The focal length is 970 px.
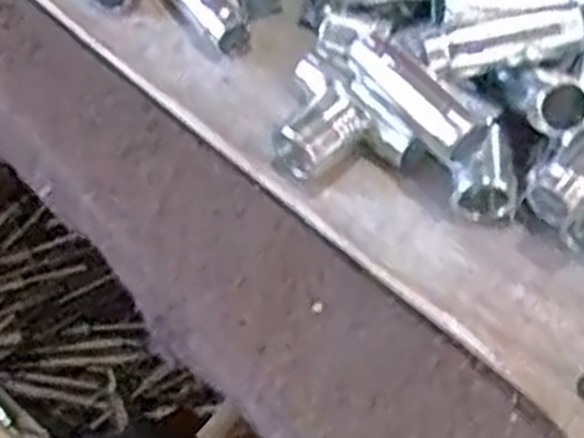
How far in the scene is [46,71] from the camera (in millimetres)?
480

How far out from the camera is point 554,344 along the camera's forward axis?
0.395 m

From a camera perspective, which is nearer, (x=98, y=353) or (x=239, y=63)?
(x=239, y=63)

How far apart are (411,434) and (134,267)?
0.465 ft

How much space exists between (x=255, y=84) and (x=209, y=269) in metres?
0.101

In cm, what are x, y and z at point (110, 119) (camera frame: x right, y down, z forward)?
(-8.6, -4.7, 46.0)

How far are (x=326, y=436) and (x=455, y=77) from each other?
0.170m

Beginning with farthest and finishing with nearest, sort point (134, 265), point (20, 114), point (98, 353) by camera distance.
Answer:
point (98, 353) → point (20, 114) → point (134, 265)

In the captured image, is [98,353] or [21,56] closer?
[21,56]

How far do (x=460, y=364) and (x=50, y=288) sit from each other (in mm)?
562

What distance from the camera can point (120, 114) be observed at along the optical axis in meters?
0.461

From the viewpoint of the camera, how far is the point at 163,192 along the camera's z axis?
442 millimetres

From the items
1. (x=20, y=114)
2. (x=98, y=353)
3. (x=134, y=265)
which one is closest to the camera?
(x=134, y=265)

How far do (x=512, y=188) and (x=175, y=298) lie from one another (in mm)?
155

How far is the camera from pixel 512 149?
0.440 metres

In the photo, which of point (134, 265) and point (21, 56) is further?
point (21, 56)

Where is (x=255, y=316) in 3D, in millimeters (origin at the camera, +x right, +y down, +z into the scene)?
(-15, 40, 403)

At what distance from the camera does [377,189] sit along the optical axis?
1.448 ft

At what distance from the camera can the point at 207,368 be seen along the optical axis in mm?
398

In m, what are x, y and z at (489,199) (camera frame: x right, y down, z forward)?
(0.087, -0.008, 0.425)

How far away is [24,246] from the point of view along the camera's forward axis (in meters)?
0.878

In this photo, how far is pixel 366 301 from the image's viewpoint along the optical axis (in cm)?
40.8

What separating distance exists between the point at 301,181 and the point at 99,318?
1.596 ft
